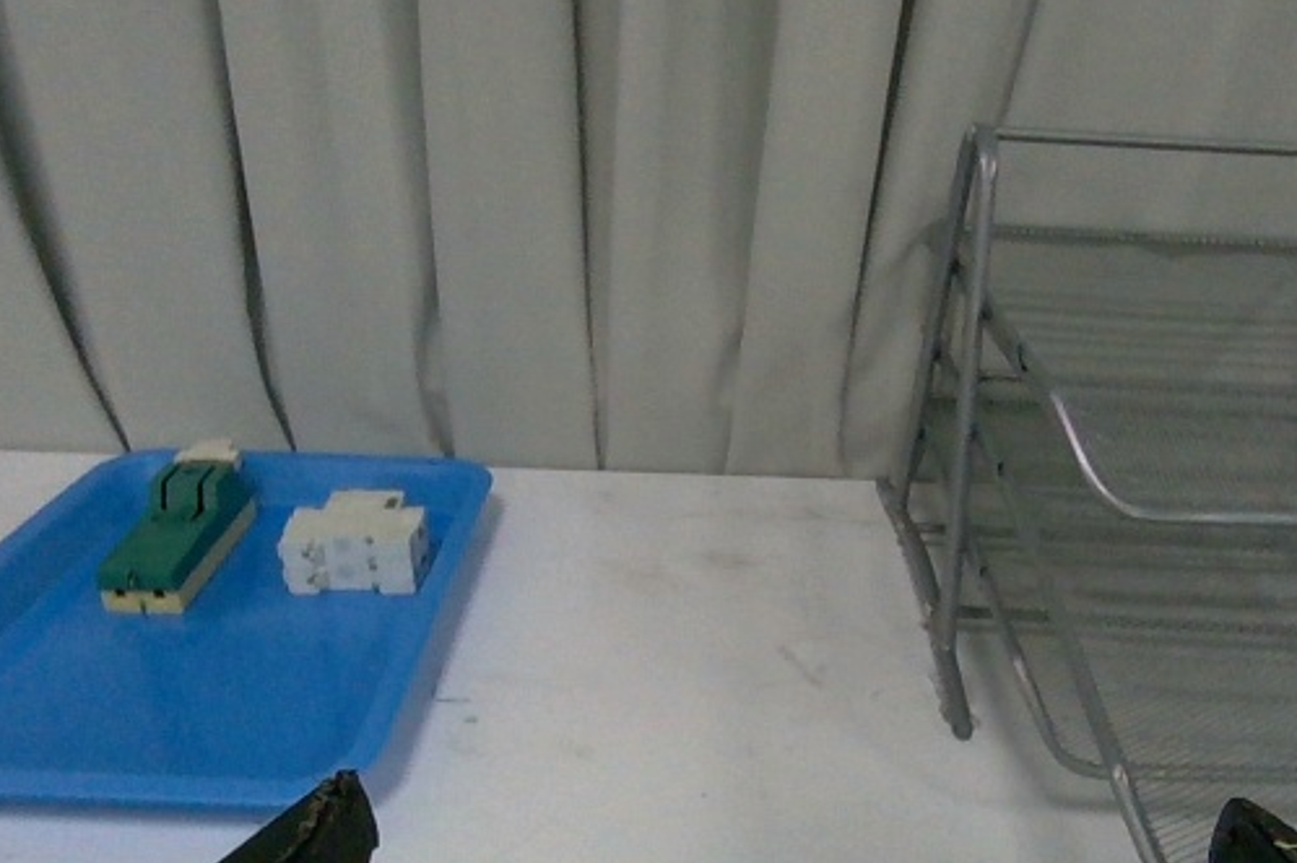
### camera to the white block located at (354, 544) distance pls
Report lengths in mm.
Maybe 595 millimeters.

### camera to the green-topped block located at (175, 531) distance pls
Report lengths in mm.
Maybe 614 millimeters.

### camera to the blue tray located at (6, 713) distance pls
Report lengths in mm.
Maybe 510 millimeters.

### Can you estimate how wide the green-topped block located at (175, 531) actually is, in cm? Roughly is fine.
Best guess: 6 centimeters.

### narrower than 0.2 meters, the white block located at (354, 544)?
Yes

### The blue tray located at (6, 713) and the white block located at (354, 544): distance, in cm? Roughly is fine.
Close to 19 centimeters.

